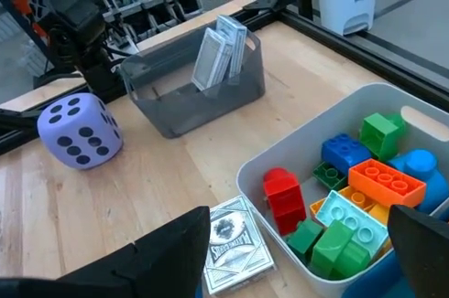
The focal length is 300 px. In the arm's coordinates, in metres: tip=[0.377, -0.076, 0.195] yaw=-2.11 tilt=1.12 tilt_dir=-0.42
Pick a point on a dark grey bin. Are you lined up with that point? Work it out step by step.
Dark grey bin: at (180, 108)
Where the gripper would land if lowered vertically: below the image
Error right in the image ≈ -0.167 m
Error up in the image ≈ 0.273 m
Image right, in the arm's axes = (cos(yaw), sin(yaw)) = (cos(-2.11), sin(-2.11)) = (-0.513, -0.858)
Image up, in the arm's axes = (-sin(yaw), cos(yaw)) = (0.858, -0.513)
Move = error right × image right + error up × image up = -0.167 × (-0.513, -0.858) + 0.273 × (0.858, -0.513) = (0.320, 0.003) m
Goal = tip + move = (0.377, -0.076) + (0.320, 0.003) = (0.697, -0.073) m
Length of the move = √(0.320² + 0.003²) = 0.320 m
Lined up (within 0.02 m)? 0.320 ≥ 0.02, so no
